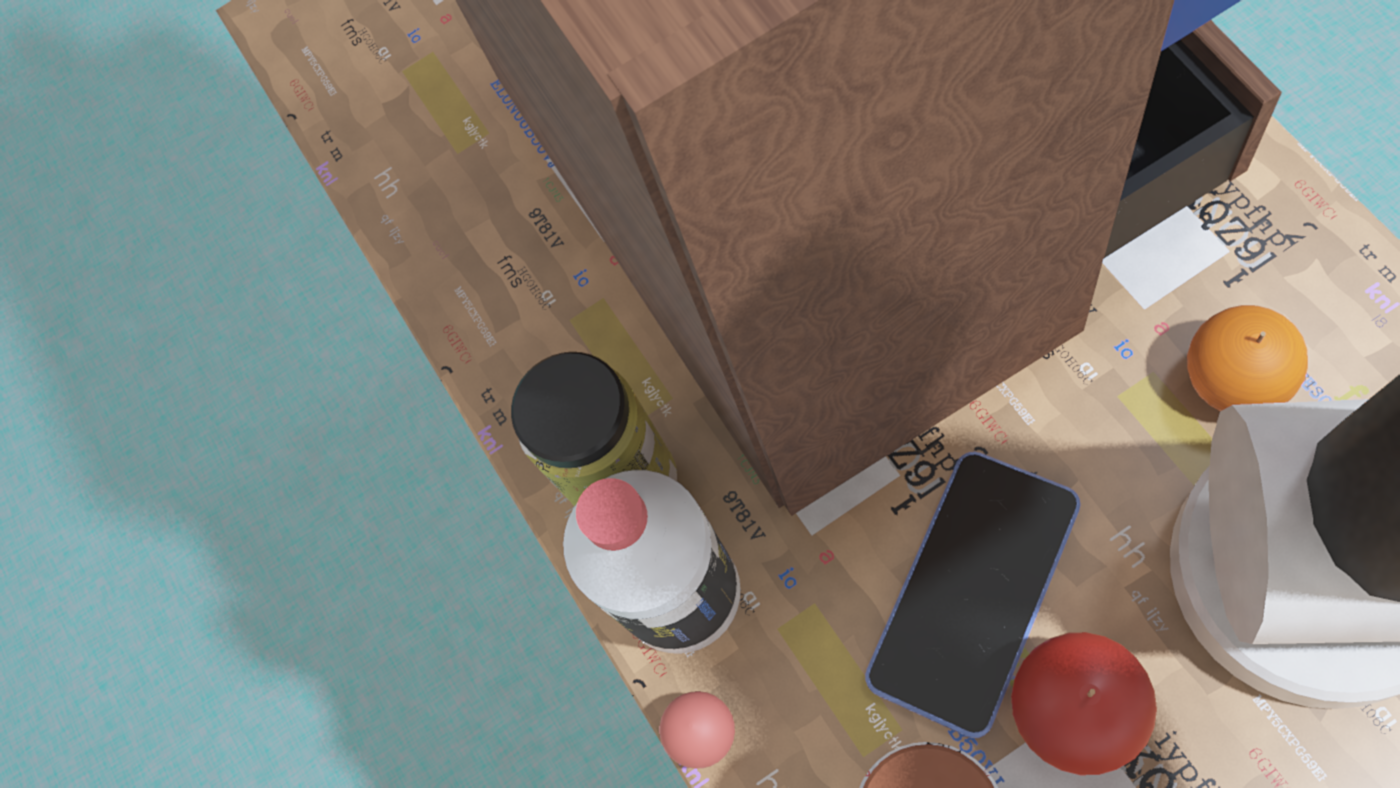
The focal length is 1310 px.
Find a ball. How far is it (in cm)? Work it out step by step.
Location: (697, 729)
Endpoints: (697, 691), (697, 768)
Span in the image = 768 − 691 = 77 px
Actual span ≈ 3.9 cm
Depth = focal length × actual span / span in the image = 1310 × 3.9 / 77 = 66.4 cm
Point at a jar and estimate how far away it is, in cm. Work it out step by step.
Location: (584, 424)
Endpoints: (536, 465), (639, 402)
Span in the image = √((639 − 536)² + (465 − 402)²) = 121 px
Actual span ≈ 6.0 cm
Depth = focal length × actual span / span in the image = 1310 × 6.0 / 121 = 65.0 cm
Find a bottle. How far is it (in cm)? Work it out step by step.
Location: (652, 561)
Endpoints: (605, 610), (702, 513)
Span in the image = √((702 − 605)² + (610 − 513)²) = 137 px
Actual span ≈ 6.4 cm
Depth = focal length × actual span / span in the image = 1310 × 6.4 / 137 = 61.2 cm
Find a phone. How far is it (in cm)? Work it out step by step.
Location: (973, 594)
Endpoints: (922, 715), (1022, 469)
Span in the image = √((1022 − 922)² + (715 − 469)²) = 266 px
Actual span ≈ 14.6 cm
Depth = focal length × actual span / span in the image = 1310 × 14.6 / 266 = 71.9 cm
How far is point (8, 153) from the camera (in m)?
2.073
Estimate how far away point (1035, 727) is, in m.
0.637
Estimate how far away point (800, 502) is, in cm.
73.3
